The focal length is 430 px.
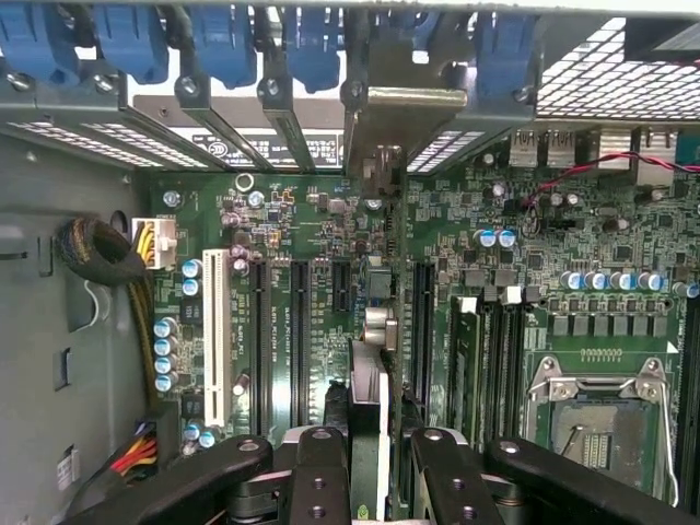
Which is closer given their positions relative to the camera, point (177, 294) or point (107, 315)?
point (107, 315)

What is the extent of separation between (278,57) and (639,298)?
21.6 cm

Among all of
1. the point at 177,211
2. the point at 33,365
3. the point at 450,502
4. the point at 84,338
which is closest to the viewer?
the point at 450,502

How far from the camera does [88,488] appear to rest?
0.166 metres

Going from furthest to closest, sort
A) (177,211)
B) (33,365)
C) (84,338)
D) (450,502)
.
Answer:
(177,211) → (84,338) → (33,365) → (450,502)

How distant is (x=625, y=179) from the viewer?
0.641 ft

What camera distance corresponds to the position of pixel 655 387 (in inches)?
8.68

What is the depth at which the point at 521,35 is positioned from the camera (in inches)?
3.52

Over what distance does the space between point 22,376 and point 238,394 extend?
93 mm

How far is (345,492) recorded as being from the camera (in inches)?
3.21

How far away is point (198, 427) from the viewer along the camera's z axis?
8.50 inches

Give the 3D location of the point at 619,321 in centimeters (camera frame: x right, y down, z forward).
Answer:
(13.7, 2.7, 21.5)

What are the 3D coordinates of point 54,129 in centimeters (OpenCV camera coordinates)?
(-8.4, -3.9, 12.1)

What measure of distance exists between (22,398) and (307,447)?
0.105 m

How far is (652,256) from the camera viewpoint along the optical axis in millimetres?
220

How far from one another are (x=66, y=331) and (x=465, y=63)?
0.536 feet

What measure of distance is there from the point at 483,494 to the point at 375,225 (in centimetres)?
15.1

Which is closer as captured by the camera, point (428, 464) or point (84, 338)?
point (428, 464)

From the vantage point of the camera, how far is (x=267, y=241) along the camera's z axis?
0.705 ft

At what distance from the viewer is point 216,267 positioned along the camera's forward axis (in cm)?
20.5

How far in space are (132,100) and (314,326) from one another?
0.138 metres

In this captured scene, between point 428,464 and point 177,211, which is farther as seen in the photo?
point 177,211

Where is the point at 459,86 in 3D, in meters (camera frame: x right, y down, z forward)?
(0.026, -0.042, 0.100)
